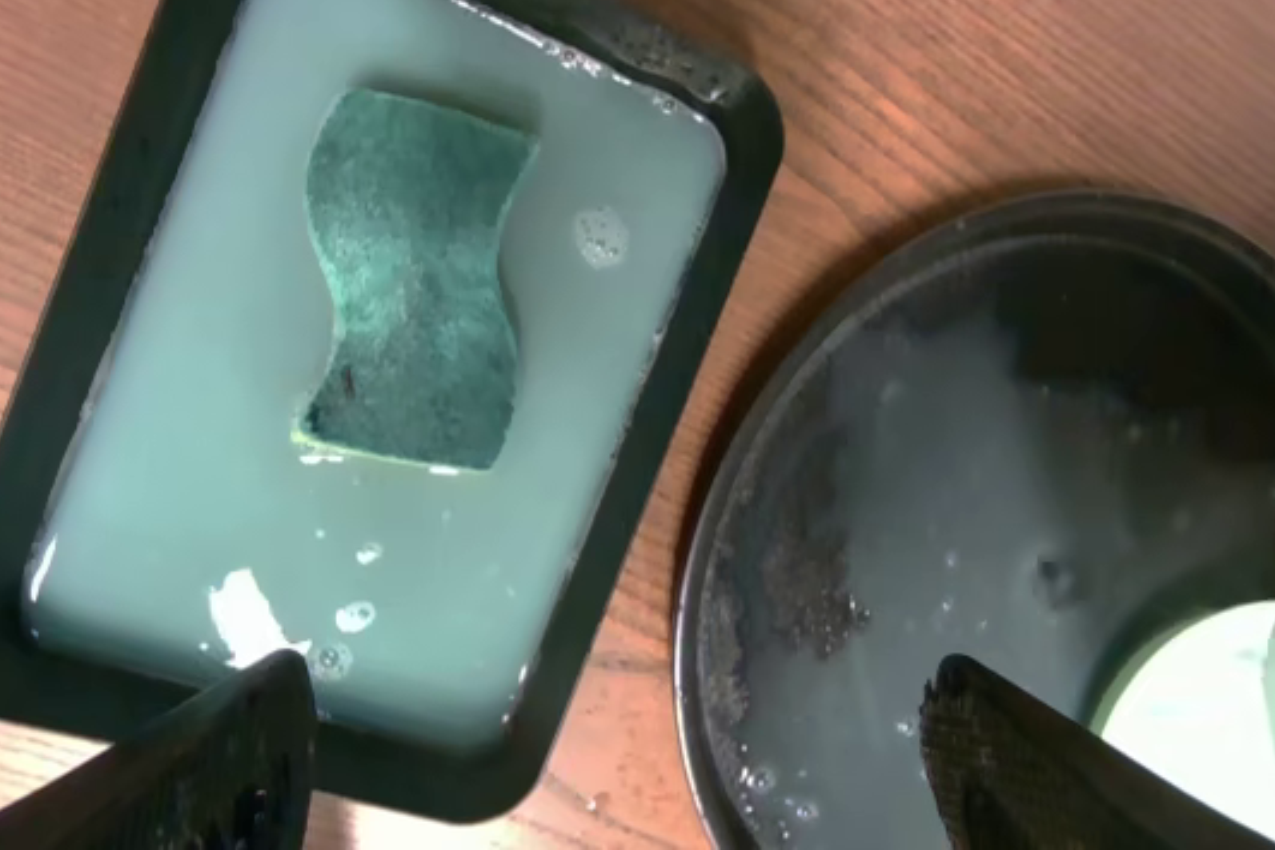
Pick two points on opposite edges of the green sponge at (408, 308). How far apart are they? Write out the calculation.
Real span ≈ 11.3 cm
Edges: (399, 457), (422, 102)
Span in pixels = √((422 - 399)² + (457 - 102)²) = 356 px
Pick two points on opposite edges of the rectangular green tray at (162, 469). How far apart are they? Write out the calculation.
Real span ≈ 19.2 cm
Edges: (61, 268), (650, 490)
Span in pixels = √((650 - 61)² + (490 - 268)²) = 629 px
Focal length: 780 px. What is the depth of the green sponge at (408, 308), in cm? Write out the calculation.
Depth = focal length × real span / span in pixels = 780 × 11.3 / 356 = 24.8 cm
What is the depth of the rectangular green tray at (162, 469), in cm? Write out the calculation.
Depth = focal length × real span / span in pixels = 780 × 19.2 / 629 = 23.8 cm
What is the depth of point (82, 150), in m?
0.246
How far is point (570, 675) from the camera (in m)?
0.282
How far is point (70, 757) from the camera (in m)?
0.267
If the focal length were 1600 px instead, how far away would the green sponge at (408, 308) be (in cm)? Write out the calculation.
Depth = focal length × real span / span in pixels = 1600 × 11.3 / 356 = 50.8 cm
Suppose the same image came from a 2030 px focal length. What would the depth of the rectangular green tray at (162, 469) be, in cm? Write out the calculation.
Depth = focal length × real span / span in pixels = 2030 × 19.2 / 629 = 62.0 cm
